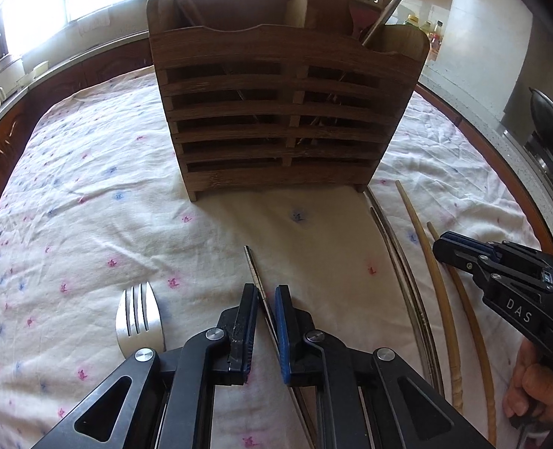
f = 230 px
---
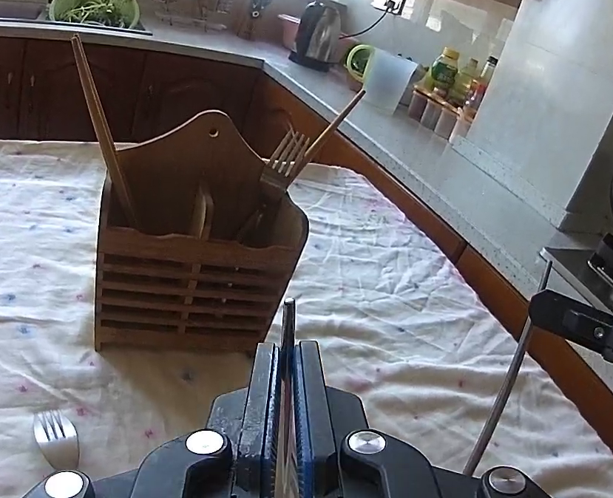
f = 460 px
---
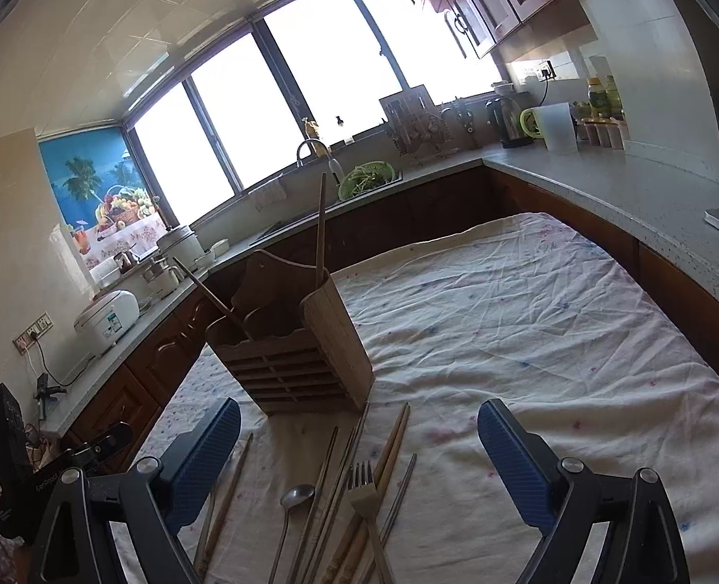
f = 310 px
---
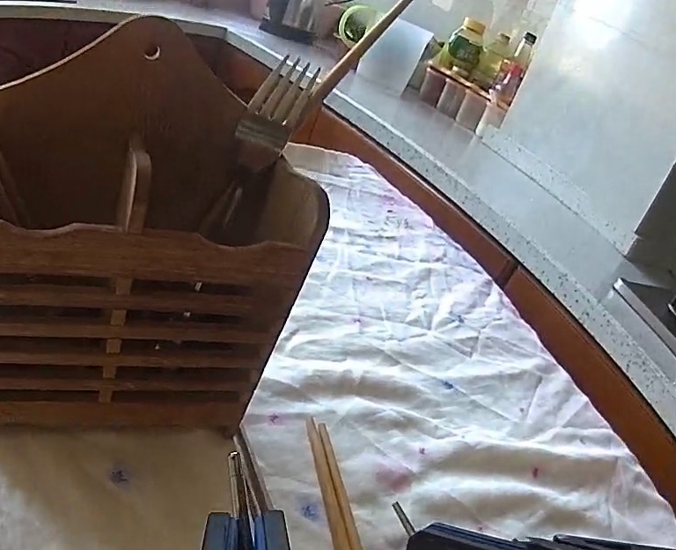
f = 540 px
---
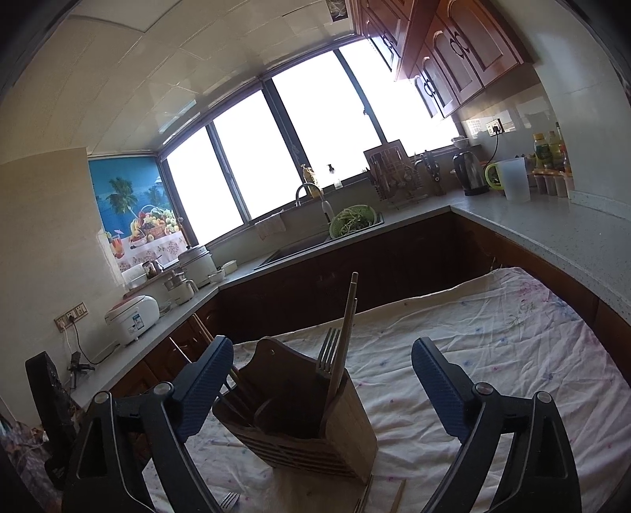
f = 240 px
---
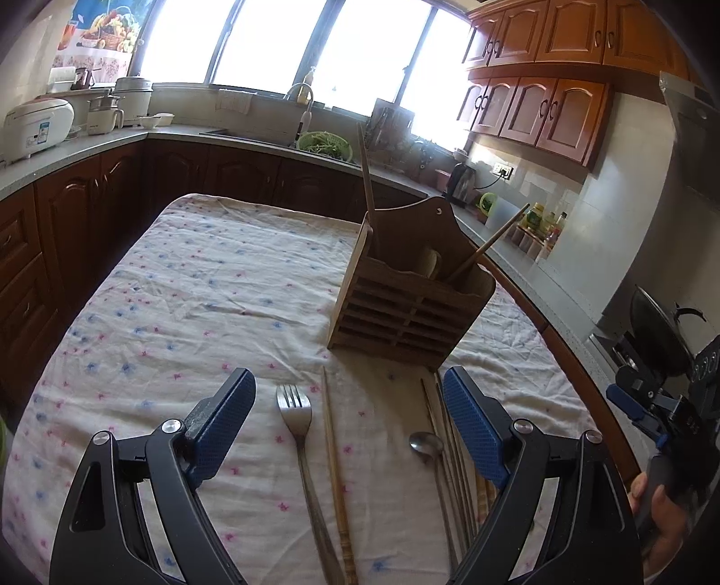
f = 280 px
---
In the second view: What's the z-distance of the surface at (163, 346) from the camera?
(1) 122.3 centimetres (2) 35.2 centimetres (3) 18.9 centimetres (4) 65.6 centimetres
(2) 35.2 centimetres
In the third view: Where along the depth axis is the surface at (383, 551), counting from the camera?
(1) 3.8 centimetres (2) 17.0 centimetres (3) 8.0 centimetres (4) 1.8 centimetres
(2) 17.0 centimetres
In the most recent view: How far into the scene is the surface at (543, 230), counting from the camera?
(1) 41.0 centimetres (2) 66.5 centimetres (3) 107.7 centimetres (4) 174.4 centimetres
(3) 107.7 centimetres
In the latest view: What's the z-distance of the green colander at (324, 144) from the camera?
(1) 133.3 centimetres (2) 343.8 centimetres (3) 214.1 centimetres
(1) 133.3 centimetres
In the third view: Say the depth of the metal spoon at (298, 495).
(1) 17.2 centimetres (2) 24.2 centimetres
(2) 24.2 centimetres
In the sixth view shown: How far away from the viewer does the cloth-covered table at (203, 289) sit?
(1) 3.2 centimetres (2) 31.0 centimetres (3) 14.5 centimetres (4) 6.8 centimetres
(2) 31.0 centimetres
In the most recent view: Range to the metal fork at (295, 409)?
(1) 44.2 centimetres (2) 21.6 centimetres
(2) 21.6 centimetres
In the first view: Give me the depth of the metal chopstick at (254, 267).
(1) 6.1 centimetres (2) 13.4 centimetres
(2) 13.4 centimetres
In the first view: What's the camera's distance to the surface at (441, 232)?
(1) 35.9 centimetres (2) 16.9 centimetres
(2) 16.9 centimetres
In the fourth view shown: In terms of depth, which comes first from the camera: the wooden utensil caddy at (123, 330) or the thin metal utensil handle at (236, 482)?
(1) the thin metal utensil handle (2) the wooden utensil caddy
(2) the wooden utensil caddy
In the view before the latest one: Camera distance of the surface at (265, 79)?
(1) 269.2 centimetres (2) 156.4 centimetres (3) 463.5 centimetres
(2) 156.4 centimetres
